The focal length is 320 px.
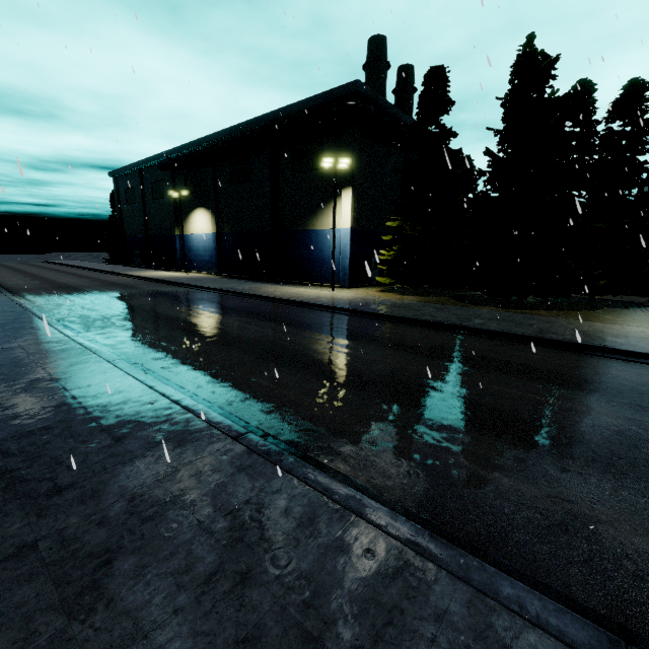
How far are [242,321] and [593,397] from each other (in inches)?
510

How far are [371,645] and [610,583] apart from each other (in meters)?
2.73

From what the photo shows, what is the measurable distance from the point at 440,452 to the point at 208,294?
2210cm

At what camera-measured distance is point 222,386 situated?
807cm

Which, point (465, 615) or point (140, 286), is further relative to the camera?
point (140, 286)

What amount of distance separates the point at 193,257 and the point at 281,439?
4437 centimetres

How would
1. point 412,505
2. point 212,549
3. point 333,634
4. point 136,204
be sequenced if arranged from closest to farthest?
1. point 333,634
2. point 212,549
3. point 412,505
4. point 136,204

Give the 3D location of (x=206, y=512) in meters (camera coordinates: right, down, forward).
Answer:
(-1.41, 2.25, 3.87)

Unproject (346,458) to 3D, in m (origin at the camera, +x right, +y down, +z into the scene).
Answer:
(0.36, 2.22, 5.35)

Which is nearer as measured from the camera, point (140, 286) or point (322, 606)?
point (322, 606)

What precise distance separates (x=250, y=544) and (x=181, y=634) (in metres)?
0.93

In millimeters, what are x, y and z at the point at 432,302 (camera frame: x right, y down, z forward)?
(7202, -1454, 21641)

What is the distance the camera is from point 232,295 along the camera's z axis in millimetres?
23859

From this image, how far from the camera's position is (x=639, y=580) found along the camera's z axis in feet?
11.2

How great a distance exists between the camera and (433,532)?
3879 mm

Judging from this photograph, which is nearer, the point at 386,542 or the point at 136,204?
the point at 386,542

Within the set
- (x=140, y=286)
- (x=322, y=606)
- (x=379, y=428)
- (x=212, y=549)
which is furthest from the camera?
(x=140, y=286)

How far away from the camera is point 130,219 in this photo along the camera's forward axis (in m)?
56.0

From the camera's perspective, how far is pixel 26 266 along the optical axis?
53.3 m

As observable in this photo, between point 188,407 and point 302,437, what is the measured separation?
2.38 m

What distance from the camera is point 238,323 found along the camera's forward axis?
14945 mm

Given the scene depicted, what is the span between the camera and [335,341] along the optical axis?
1236 cm

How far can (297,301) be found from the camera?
66.3 ft
